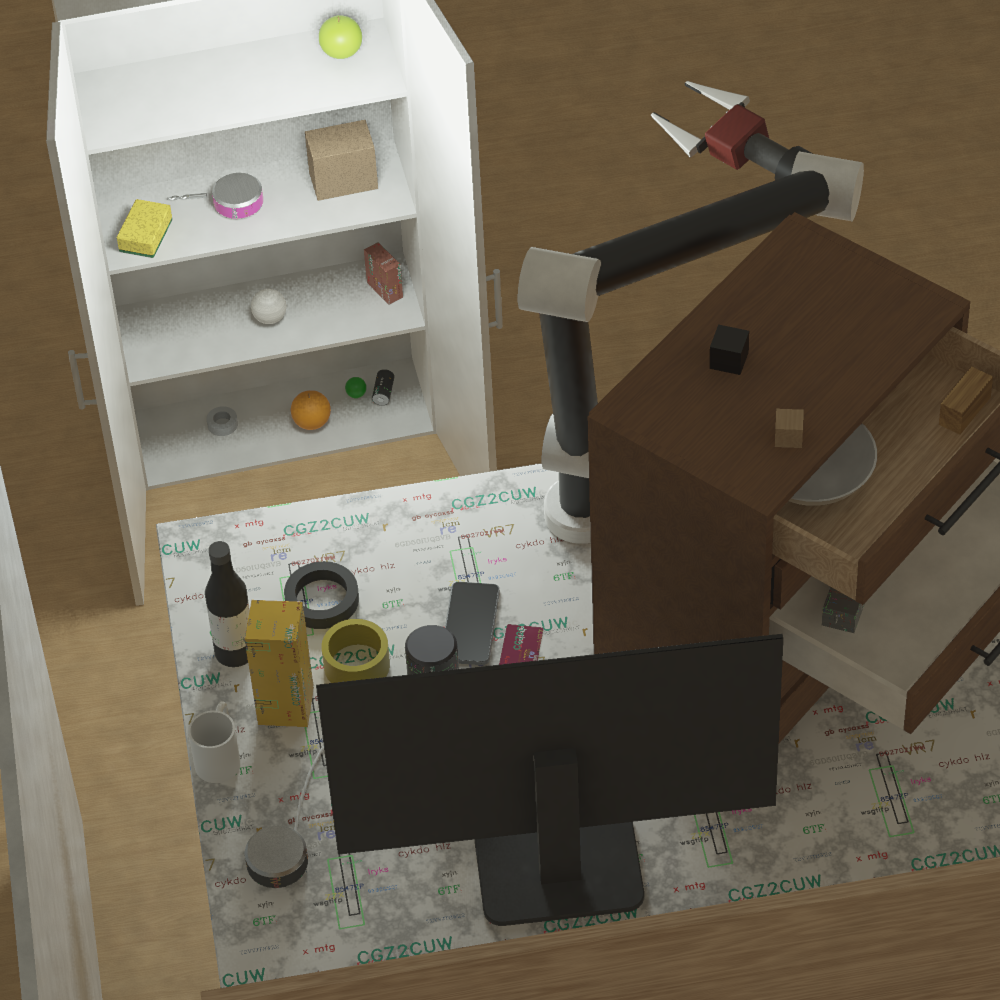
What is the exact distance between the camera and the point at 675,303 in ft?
20.370

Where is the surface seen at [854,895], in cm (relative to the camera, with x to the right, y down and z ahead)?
(41.3, 46.0, 383.7)

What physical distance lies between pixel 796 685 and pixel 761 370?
0.478m

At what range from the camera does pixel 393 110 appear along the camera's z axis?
5.627 metres

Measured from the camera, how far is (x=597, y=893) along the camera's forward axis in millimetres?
4469

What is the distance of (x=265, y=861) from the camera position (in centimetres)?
449.2

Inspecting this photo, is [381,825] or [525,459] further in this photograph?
[525,459]

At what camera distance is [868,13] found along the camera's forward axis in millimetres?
6719

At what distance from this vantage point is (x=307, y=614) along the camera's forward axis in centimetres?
478.4

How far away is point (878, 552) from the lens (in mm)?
4189

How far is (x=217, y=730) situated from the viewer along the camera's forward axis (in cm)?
463.3

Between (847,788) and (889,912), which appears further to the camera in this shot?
(847,788)

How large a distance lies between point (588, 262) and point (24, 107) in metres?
2.517

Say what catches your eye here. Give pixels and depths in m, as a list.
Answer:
- card (521, 644): 4.763 m
- box (279, 663): 4.571 m

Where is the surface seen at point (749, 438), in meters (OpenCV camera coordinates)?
(0.325, -0.080, 4.292)

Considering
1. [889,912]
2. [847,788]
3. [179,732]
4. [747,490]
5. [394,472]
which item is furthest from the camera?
[394,472]

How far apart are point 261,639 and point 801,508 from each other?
772mm

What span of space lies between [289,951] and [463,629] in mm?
586
